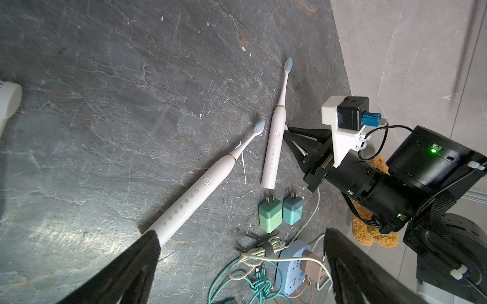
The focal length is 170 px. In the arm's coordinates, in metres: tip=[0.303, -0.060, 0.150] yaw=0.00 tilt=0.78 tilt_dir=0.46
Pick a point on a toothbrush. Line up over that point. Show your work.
Toothbrush: pixel (278, 122)
Spot straight below the gripper: (163, 178)
Gap right in the picture ~ 0.184 m
Gap up in the picture ~ 0.056 m
Picture right, in the arm's axes = (cos(yaw), sin(yaw)) = (cos(0.00), sin(0.00)) = (1.000, 0.000)
Picture up, in the arm's axes = (-sin(yaw), cos(yaw)) = (0.000, 1.000)
Move = gap right * picture right + gap up * picture up = 0.184 * (1.000, 0.000) + 0.056 * (0.000, 1.000) = (0.184, 0.056) m
Goal = tip + move = (0.303, -0.060) + (0.184, 0.056) = (0.487, -0.004) m
Length of the move = sqrt(0.184**2 + 0.056**2) = 0.192 m
Lined up before the move (within 0.02 m)? 0.192 >= 0.02, so no
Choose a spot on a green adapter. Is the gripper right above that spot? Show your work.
Green adapter: pixel (271, 207)
Spot straight below the gripper: (163, 178)
Gap right in the picture ~ 0.171 m
Gap up in the picture ~ -0.085 m
Picture right, in the arm's axes = (cos(yaw), sin(yaw)) = (cos(0.00), sin(0.00)) = (1.000, 0.000)
Picture up, in the arm's axes = (-sin(yaw), cos(yaw)) = (0.000, 1.000)
Move = gap right * picture right + gap up * picture up = 0.171 * (1.000, 0.000) + (-0.085) * (0.000, 1.000) = (0.171, -0.085) m
Goal = tip + move = (0.303, -0.060) + (0.171, -0.085) = (0.474, -0.145) m
Length of the move = sqrt(0.171**2 + (-0.085)**2) = 0.191 m
Lined up (within 0.02 m)? 0.191 >= 0.02, so no
